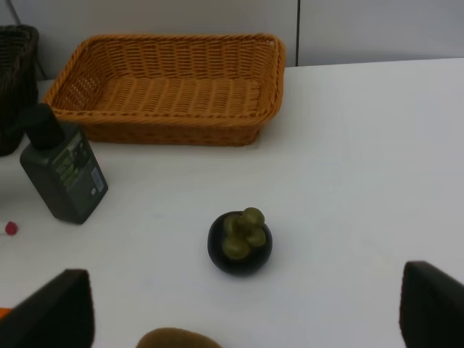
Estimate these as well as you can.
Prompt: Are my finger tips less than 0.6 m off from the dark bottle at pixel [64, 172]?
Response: Yes.

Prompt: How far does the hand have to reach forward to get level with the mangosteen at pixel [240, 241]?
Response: The mangosteen at pixel [240, 241] is 9.9 in ahead.

